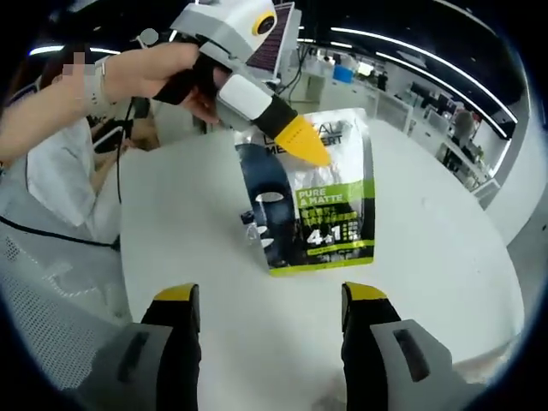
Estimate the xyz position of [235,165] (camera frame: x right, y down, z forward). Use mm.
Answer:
(-68, -79, 338)

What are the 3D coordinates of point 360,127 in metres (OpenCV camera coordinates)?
(0.074, -0.066, 0.128)

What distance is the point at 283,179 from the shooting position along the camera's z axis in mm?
155

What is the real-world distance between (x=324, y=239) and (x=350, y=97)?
8.470 feet

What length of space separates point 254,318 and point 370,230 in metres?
0.149

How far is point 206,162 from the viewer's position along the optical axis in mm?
340

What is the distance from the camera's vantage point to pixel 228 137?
16.50 inches

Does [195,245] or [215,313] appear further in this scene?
[195,245]

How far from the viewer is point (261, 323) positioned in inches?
6.38

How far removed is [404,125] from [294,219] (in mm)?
1835

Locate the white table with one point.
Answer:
(444,265)

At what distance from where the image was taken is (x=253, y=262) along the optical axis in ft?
0.693

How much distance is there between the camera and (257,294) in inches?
7.24

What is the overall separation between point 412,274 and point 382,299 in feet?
0.711

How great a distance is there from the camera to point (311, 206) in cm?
16.1

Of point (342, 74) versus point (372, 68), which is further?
point (372, 68)

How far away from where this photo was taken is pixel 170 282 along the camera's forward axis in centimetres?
17.7
